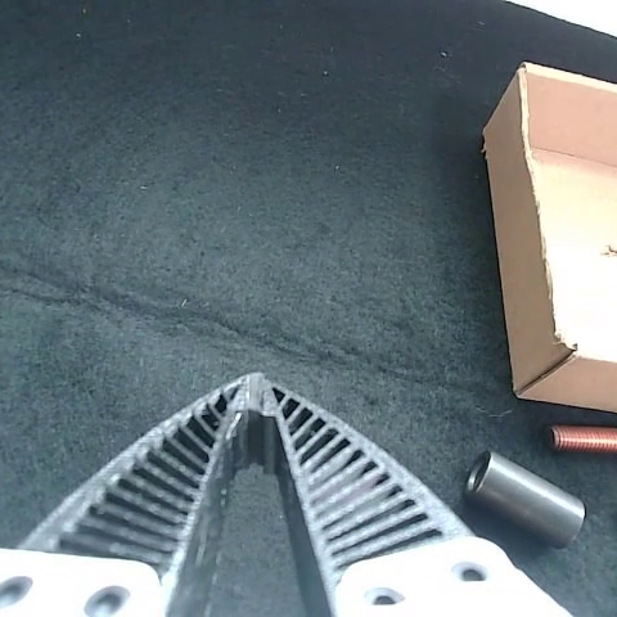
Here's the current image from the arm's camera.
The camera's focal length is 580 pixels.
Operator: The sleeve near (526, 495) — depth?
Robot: 7 in.
